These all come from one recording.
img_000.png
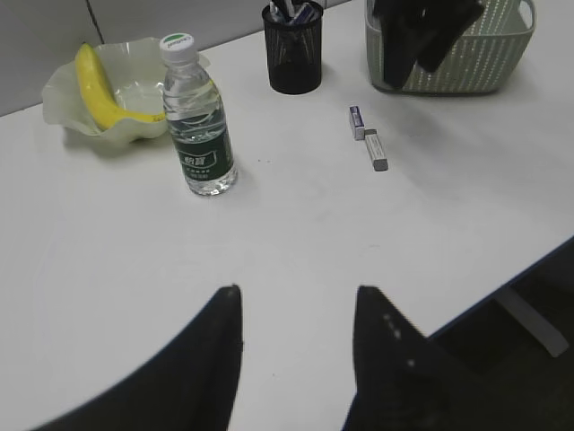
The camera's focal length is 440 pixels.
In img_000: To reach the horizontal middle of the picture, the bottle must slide right.
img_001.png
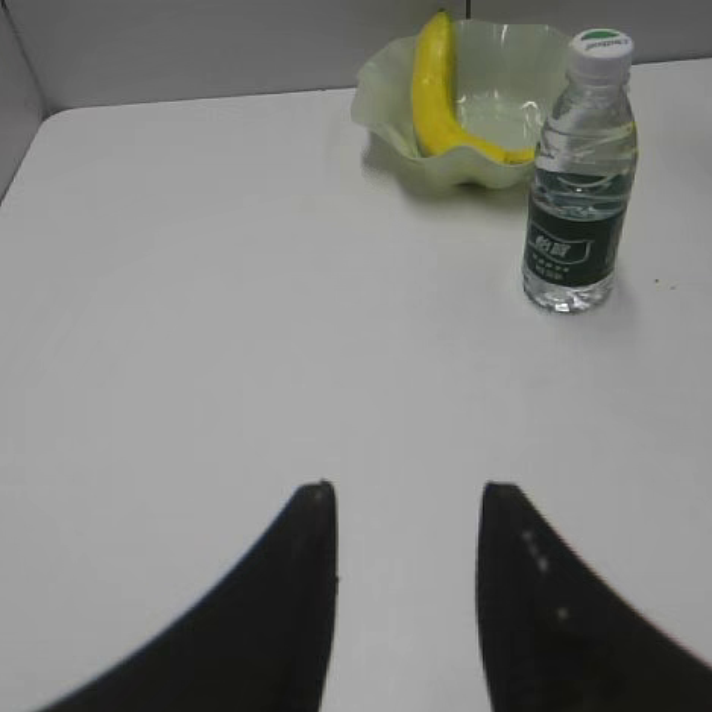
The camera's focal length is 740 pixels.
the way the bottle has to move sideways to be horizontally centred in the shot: left.
